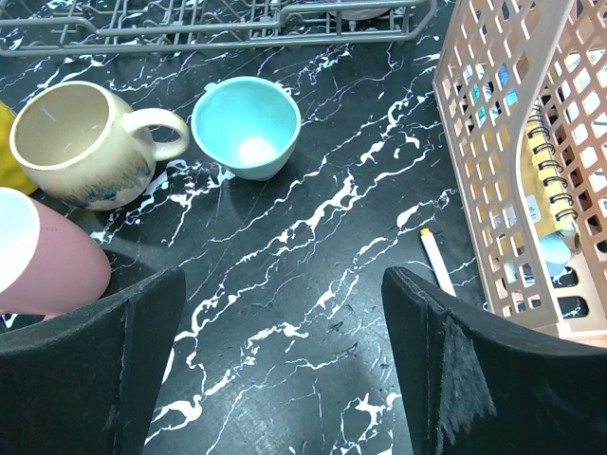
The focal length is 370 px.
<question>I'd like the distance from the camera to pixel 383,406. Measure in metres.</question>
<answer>0.28 m</answer>
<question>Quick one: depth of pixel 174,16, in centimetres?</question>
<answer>44 cm</answer>
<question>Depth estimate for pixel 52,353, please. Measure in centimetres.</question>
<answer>7 cm</answer>
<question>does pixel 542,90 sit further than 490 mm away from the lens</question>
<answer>Nope</answer>
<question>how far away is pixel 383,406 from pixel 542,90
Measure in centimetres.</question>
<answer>31 cm</answer>
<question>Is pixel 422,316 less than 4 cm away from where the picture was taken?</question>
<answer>Nope</answer>
